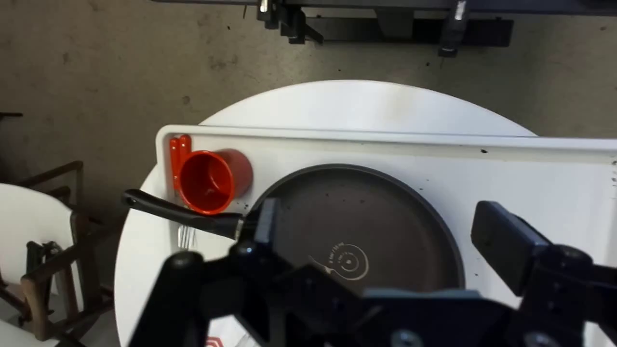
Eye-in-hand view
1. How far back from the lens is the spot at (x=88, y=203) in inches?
66.8
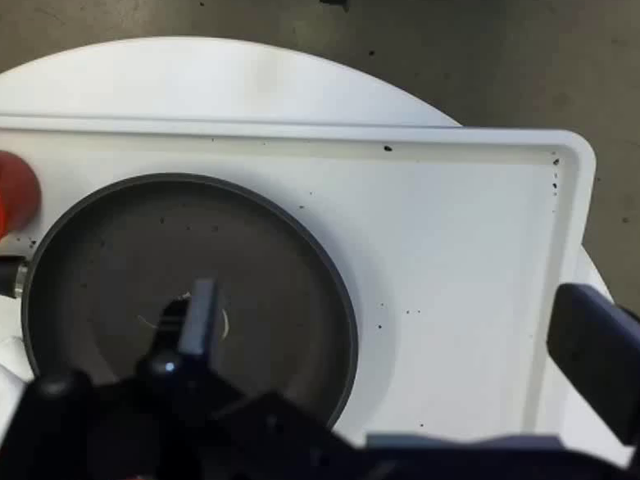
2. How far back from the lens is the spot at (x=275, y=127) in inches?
20.3
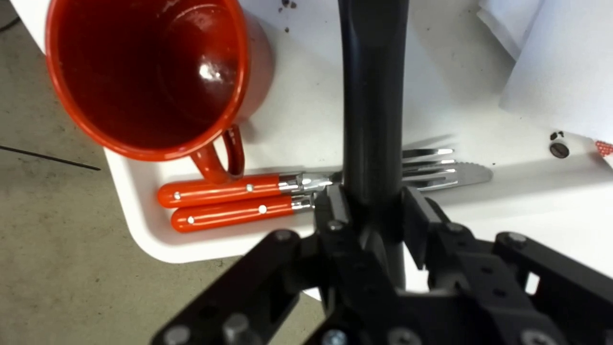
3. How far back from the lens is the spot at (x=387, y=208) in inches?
6.0
